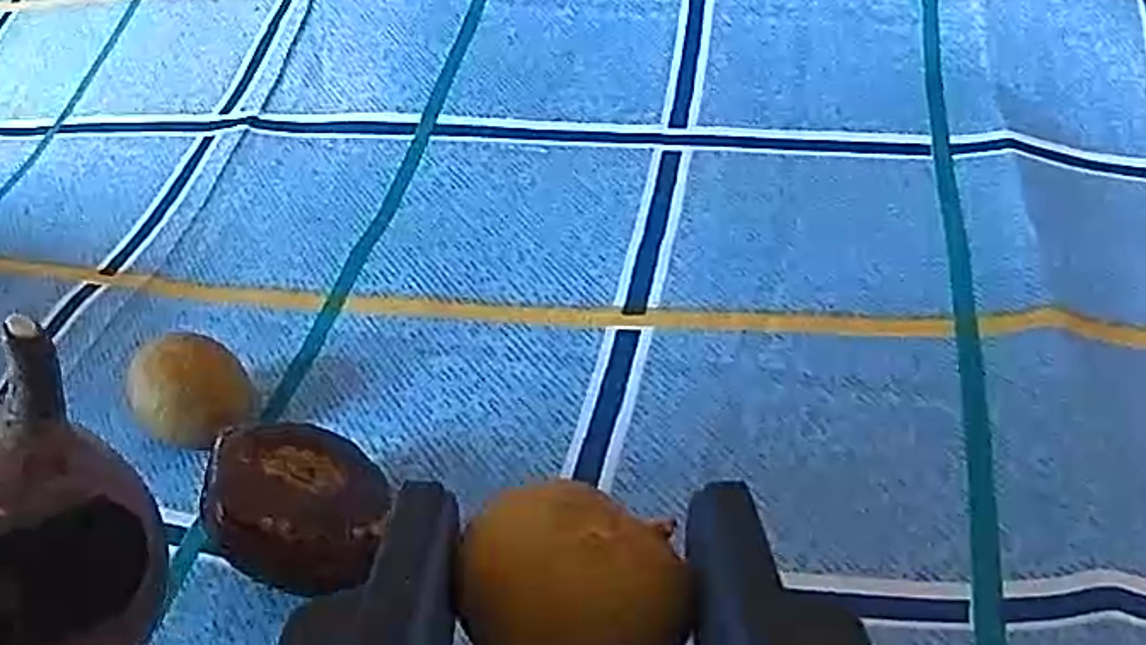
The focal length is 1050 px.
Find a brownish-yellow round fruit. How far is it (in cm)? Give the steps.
Pixel: (573, 596)
Edges: (461, 541), (682, 644)
Span in the image = √((682 - 461)² + (644 - 541)²) = 244 px
Physical span ≈ 2.6 cm
Depth = focal length · physical span / span in the image = 1050 · 2.6 / 244 = 11.2 cm
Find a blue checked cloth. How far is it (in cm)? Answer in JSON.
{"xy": [943, 202], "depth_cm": 26.8}
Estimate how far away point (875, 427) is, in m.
0.206
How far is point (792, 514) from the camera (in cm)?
19.0
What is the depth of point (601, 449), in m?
0.214
